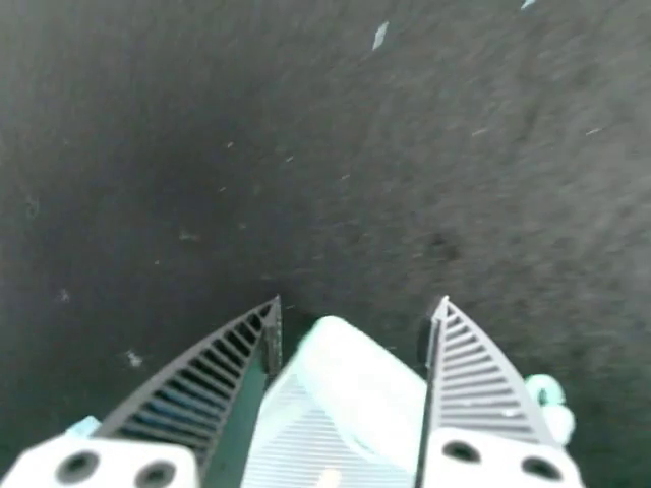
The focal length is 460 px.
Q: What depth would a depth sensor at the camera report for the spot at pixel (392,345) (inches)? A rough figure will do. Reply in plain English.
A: The camera is 7 inches from the spot at pixel (392,345).
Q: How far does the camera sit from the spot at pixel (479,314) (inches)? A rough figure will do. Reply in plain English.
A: Approximately 7 inches.
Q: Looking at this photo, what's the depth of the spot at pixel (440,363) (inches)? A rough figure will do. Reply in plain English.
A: Roughly 4 inches from the viewpoint.
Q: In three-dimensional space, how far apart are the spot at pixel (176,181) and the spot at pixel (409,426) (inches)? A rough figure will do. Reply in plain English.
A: Approximately 5 inches.
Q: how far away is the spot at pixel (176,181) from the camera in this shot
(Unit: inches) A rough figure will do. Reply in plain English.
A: Around 8 inches.
